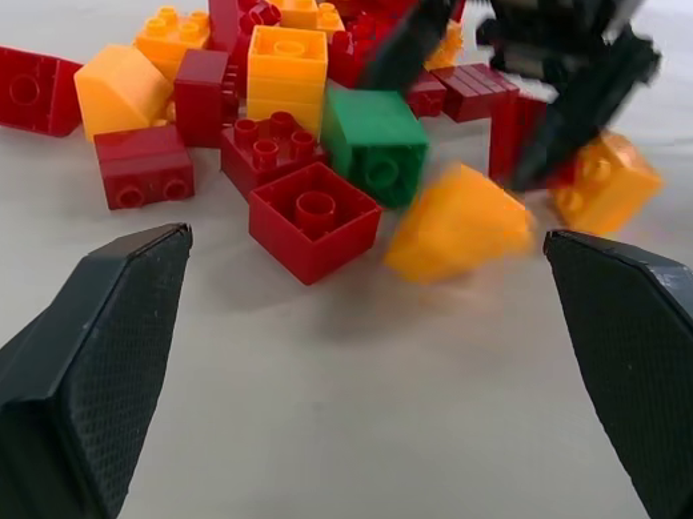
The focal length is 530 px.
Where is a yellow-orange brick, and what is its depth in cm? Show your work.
Position in the image: (616, 180)
Edge pixels: (565, 221), (639, 154)
Span in pixels = √((639 − 565)² + (221 − 154)²) = 100 px
Actual span ≈ 3.6 cm
Distance from the camera = focal length × actual span ÷ span in pixels = 530 × 3.6 ÷ 100 = 19.1 cm
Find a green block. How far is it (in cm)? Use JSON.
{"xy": [373, 137], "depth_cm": 18.6}
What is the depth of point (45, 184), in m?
0.19
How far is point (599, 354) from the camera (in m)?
0.08
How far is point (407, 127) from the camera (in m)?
0.19
